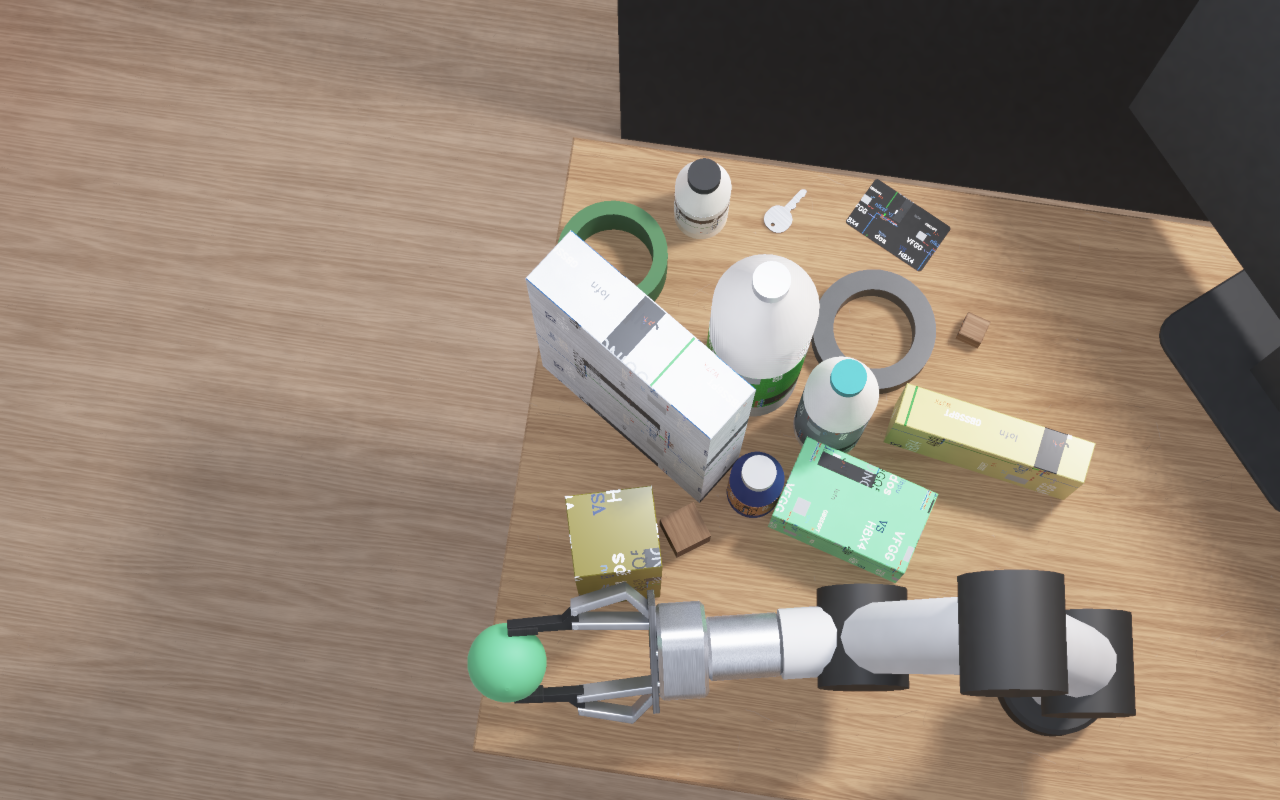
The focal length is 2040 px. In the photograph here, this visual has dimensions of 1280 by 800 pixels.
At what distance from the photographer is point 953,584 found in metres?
1.858

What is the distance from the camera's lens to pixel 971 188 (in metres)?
2.878

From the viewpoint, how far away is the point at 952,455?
184.7cm

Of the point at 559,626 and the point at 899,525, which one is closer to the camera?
the point at 559,626

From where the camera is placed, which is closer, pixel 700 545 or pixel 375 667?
pixel 700 545

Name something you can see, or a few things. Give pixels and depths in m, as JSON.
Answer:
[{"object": "ball", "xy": [506, 664], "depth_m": 1.684}, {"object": "bottle", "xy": [836, 403], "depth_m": 1.721}]

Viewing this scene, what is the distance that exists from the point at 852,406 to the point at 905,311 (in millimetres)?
214

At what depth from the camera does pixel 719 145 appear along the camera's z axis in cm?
286.1

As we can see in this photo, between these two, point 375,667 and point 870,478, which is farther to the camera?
point 375,667

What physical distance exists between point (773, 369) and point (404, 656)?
1173 mm

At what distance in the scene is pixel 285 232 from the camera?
286.4 centimetres

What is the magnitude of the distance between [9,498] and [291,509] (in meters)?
0.386

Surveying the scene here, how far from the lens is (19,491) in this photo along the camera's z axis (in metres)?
2.785

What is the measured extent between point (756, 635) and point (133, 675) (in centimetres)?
130.3

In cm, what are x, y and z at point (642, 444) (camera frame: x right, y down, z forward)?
(0.2, 4.0, 184.2)

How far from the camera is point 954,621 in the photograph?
58.69 inches

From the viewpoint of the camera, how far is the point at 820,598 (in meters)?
1.722

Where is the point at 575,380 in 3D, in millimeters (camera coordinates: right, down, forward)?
(-58, -18, 1830)
